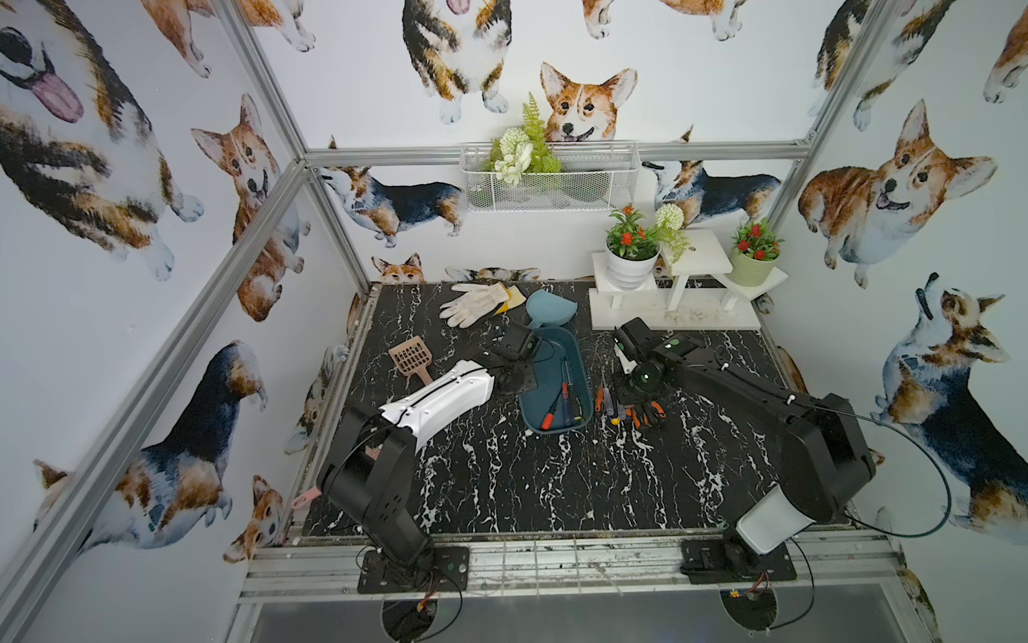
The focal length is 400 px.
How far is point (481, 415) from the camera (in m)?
0.960
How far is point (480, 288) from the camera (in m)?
1.202
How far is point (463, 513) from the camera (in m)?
0.821
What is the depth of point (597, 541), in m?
0.793
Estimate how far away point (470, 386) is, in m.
0.583
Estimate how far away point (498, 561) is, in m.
0.765
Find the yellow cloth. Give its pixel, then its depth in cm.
(515, 298), 119.4 cm
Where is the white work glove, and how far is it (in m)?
(476, 301), 1.166 m
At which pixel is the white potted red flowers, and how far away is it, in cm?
(632, 248), 89.1 cm
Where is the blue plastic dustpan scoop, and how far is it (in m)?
(543, 308), 1.170 m
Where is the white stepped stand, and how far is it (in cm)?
(692, 286), 123.5 cm
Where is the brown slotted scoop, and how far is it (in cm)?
(413, 356), 106.8 cm
